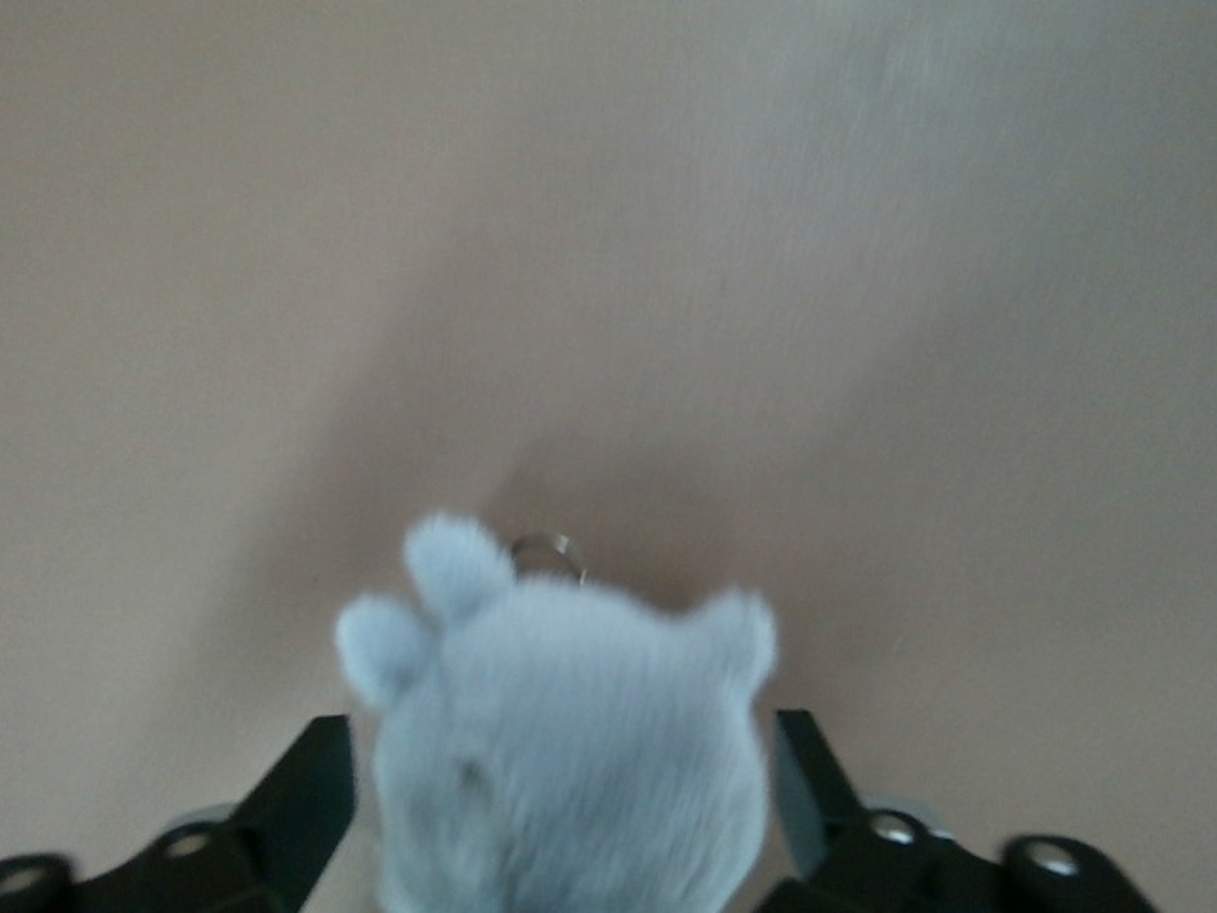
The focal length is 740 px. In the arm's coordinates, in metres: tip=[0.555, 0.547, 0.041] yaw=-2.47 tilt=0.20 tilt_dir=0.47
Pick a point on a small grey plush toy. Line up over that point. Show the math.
Small grey plush toy: at (569, 704)
Where the gripper would land: (564, 727)
Offset right in the image ≈ 0.005 m
Offset up in the image ≈ 0.013 m
Image right, in the arm's axes = (cos(yaw), sin(yaw)) = (cos(-2.47), sin(-2.47)) = (-0.783, -0.622)
Image up, in the arm's axes = (-sin(yaw), cos(yaw)) = (0.622, -0.783)
Move = offset right × image right + offset up × image up = 0.005 × (-0.783, -0.622) + 0.013 × (0.622, -0.783) = (0.004, -0.013) m
Target = tip + move = (0.555, 0.547) + (0.004, -0.013) = (0.559, 0.534) m
Distance to move = √(0.004² + (-0.013)²) = 0.014 m
Already lined up (within 0.02 m)? 0.014 < 0.02, so yes
